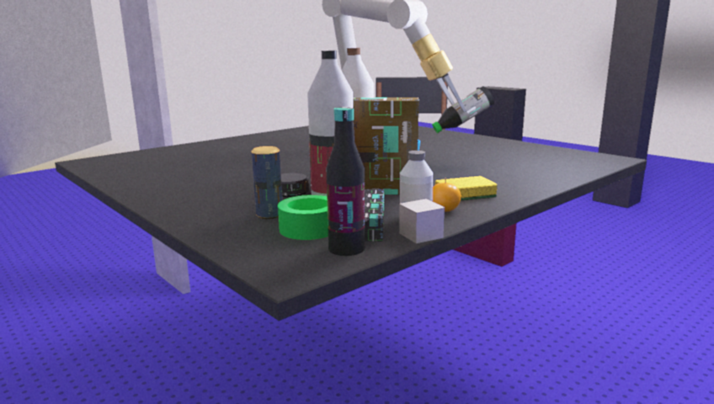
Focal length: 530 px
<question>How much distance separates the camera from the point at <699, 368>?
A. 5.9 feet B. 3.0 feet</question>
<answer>A. 5.9 feet</answer>
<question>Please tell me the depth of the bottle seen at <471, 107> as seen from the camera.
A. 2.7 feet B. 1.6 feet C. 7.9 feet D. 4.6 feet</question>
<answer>D. 4.6 feet</answer>
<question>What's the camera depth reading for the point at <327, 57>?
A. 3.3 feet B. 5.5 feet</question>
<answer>A. 3.3 feet</answer>
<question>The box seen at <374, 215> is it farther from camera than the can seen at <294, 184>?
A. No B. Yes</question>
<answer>A. No</answer>
